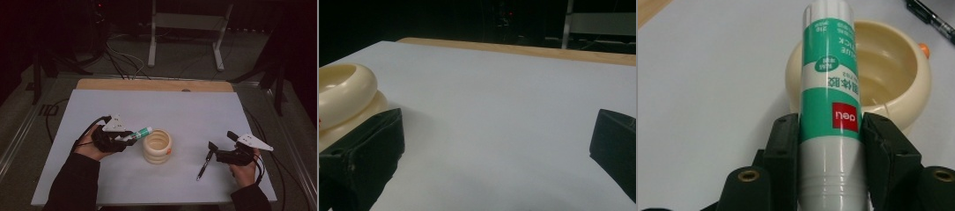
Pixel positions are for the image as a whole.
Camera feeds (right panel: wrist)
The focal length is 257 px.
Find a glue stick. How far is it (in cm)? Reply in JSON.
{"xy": [830, 103], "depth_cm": 9.8}
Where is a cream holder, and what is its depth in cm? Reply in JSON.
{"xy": [898, 78], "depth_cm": 20.7}
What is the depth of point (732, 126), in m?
0.27
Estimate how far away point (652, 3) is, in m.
0.41
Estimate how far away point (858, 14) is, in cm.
34.4
